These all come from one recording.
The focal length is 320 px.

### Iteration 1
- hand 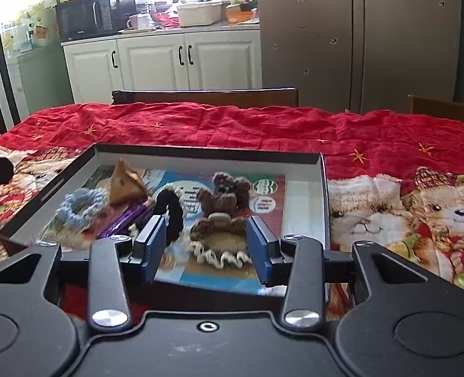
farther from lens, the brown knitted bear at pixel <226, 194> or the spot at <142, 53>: The spot at <142, 53>.
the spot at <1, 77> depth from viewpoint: 150.8 cm.
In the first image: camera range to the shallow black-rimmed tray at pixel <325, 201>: 31.5 cm.
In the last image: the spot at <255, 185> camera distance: 39.4 cm.

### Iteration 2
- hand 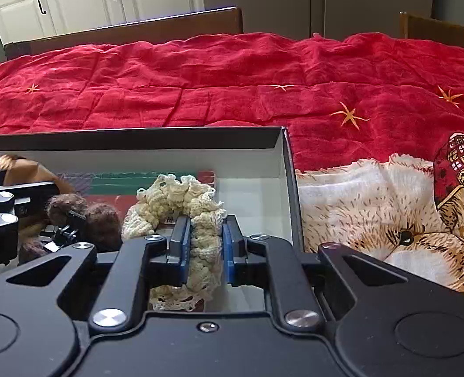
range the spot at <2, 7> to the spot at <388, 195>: 209.5 cm.
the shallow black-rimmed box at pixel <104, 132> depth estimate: 19.9 cm.
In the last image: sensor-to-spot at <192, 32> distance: 44.4 cm.
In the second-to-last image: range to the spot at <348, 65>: 125.6 cm.
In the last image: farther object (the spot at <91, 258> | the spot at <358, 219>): The spot at <358, 219>.
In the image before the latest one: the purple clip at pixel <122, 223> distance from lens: 33.5 cm.
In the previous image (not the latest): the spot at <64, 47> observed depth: 185.5 cm.
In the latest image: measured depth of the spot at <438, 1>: 98.0 cm.
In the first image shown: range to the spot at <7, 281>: 6.7 cm.
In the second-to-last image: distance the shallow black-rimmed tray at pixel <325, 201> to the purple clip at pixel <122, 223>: 21.0 cm.
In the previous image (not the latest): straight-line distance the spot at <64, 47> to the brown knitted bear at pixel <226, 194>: 210.8 cm.
